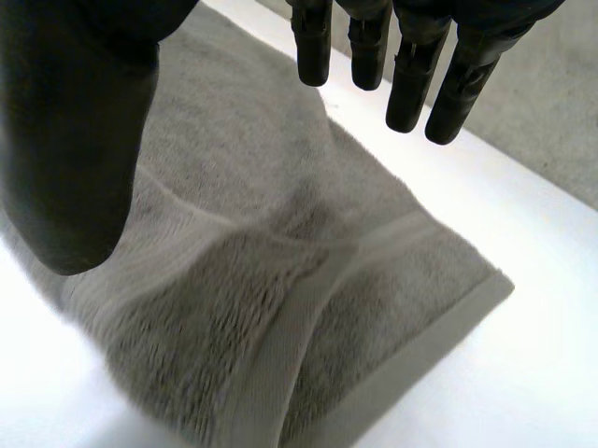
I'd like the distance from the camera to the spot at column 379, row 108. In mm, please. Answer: 549 mm
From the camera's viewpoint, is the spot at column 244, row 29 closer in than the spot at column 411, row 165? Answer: nope
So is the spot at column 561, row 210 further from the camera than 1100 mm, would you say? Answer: nope
